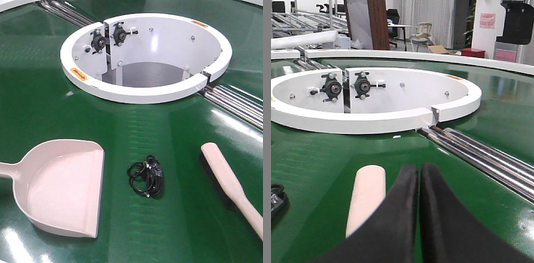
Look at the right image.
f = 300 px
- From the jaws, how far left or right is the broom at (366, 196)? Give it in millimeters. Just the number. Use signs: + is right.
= -58
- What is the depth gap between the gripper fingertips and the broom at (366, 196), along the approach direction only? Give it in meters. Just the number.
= 0.177
